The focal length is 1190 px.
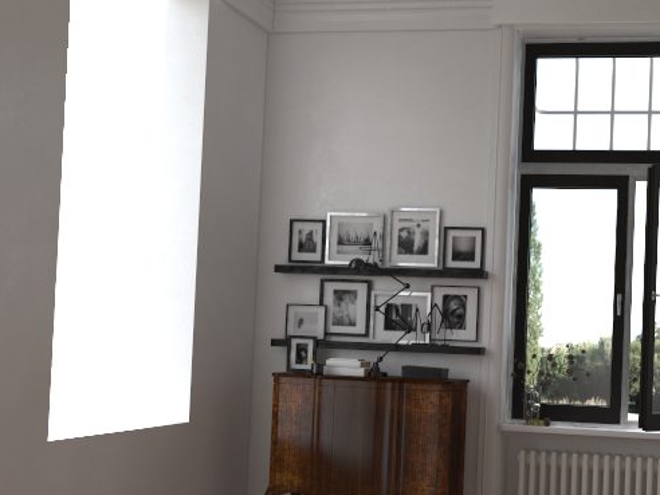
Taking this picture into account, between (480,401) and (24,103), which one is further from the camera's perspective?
(480,401)

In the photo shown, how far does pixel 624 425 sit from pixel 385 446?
1747mm

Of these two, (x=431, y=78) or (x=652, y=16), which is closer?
(x=652, y=16)

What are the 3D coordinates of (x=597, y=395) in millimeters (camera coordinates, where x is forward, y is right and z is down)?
(8155, 1869, 1032)

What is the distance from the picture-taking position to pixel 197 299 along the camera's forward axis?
781 cm

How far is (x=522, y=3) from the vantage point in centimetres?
813

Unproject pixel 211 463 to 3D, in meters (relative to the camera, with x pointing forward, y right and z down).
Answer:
(8.04, -0.79, 1.45)

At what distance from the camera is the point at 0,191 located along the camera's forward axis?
5.77m

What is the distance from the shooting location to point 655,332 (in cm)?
757

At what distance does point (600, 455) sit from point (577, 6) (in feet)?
10.1

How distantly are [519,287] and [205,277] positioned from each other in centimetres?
220

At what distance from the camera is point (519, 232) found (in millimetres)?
8407

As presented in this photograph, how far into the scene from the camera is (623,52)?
27.2ft

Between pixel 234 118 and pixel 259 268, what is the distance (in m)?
1.13

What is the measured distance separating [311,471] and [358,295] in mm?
1348

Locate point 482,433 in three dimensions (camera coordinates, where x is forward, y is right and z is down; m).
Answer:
(8.08, 1.04, 1.28)

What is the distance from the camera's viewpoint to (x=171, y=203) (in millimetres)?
7871

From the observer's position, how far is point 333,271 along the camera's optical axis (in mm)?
8373

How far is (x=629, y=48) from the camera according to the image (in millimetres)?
8269

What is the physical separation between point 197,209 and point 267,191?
3.44ft

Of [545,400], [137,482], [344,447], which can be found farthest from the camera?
[545,400]

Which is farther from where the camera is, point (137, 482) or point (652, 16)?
point (652, 16)

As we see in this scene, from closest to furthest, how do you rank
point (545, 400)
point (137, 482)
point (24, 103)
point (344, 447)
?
point (24, 103), point (137, 482), point (344, 447), point (545, 400)
